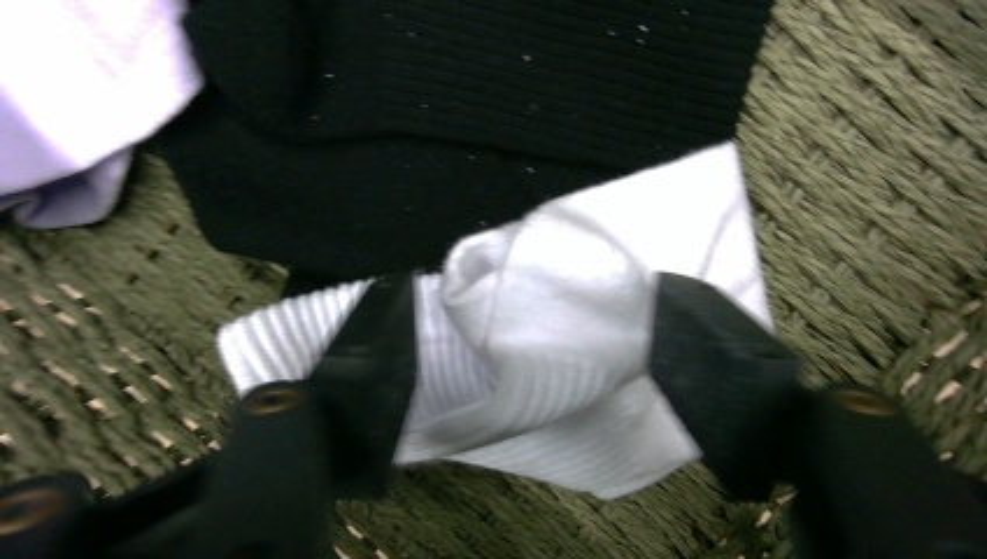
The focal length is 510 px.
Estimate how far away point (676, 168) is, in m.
0.12
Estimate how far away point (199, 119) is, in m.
0.14
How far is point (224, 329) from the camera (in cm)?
11.2
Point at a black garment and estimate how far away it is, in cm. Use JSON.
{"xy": [396, 119], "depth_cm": 13.4}
